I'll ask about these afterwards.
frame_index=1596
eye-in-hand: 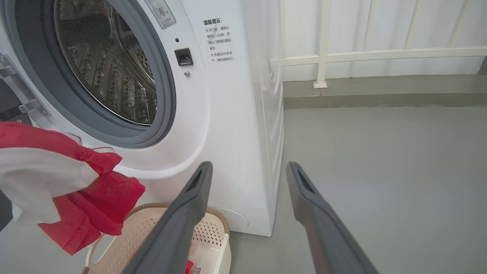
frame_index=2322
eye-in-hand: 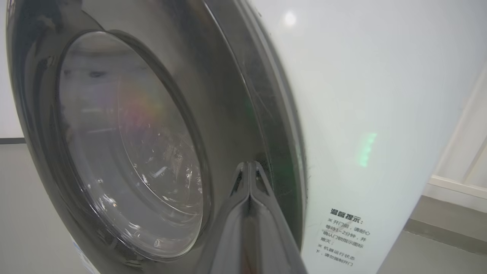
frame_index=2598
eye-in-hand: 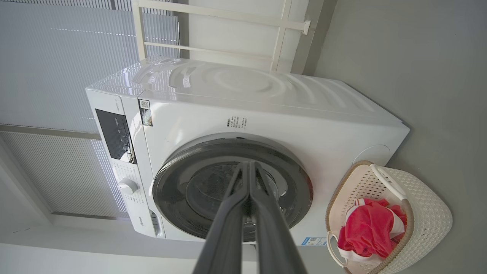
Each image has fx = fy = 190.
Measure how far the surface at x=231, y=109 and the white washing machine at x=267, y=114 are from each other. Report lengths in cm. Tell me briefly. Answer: 8.7 cm
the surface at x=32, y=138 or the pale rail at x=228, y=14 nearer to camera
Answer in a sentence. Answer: The pale rail at x=228, y=14 is the nearer one.
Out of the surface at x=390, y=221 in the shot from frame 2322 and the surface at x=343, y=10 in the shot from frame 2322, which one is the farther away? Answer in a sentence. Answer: The farther one is the surface at x=390, y=221 in the shot from frame 2322.
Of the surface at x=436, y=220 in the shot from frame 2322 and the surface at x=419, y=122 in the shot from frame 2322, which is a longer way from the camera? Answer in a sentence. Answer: My answer is the surface at x=436, y=220 in the shot from frame 2322.
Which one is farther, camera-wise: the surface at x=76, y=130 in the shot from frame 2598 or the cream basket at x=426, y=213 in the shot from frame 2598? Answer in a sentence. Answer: The surface at x=76, y=130 in the shot from frame 2598 is farther.
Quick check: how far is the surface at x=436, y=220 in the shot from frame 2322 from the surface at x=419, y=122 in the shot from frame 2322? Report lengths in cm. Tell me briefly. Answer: Straight line: 102.9 cm.
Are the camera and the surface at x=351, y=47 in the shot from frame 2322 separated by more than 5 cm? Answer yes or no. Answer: yes
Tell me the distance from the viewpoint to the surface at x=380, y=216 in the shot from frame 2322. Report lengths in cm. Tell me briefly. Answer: 14.3 cm or so.
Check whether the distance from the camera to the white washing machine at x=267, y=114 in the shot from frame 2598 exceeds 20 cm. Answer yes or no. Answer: yes
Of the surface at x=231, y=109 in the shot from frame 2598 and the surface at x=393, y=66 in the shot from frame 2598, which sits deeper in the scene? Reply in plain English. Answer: Looks like the surface at x=393, y=66 in the shot from frame 2598.
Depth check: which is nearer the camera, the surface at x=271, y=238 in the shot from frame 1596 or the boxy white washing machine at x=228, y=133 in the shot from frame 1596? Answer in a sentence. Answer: The nearer one is the boxy white washing machine at x=228, y=133 in the shot from frame 1596.
